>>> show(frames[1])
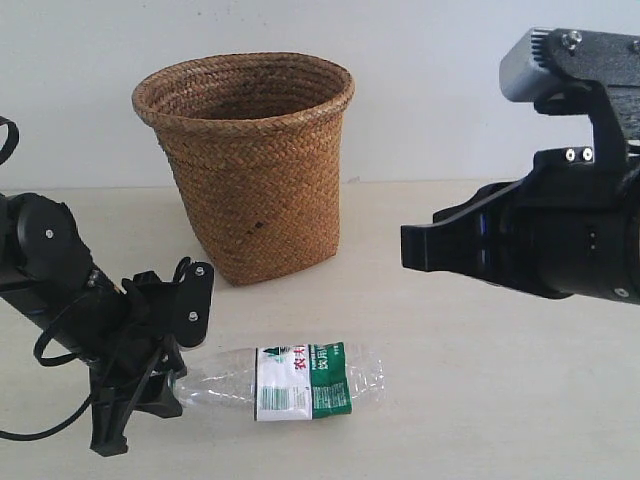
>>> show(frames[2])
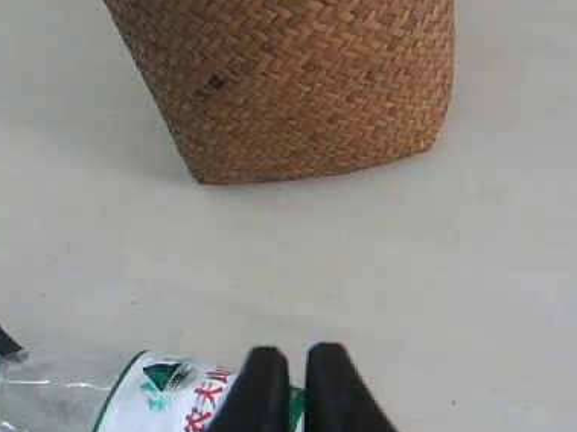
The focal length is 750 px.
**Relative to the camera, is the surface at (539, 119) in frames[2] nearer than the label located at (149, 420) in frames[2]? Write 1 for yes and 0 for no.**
0

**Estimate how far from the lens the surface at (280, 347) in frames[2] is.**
about 0.416 m

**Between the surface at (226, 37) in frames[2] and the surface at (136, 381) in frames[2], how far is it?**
about 0.173 m

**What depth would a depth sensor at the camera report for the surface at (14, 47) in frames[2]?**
about 0.658 m

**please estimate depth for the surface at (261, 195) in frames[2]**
about 0.491 m

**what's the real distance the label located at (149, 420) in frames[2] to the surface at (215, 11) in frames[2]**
about 0.195 m

